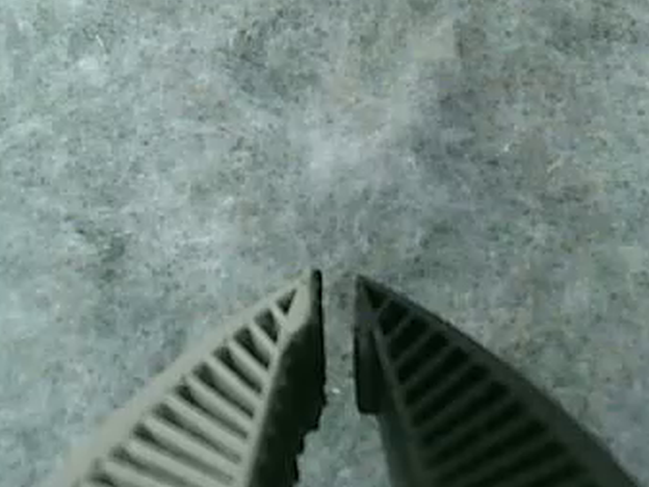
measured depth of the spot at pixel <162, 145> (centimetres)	15
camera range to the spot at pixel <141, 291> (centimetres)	15
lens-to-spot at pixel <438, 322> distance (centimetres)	12
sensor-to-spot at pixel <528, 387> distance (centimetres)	10
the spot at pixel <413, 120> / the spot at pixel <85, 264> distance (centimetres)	6
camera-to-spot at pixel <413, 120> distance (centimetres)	15
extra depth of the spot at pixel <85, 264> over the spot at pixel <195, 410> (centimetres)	4
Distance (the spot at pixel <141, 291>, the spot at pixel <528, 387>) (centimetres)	7
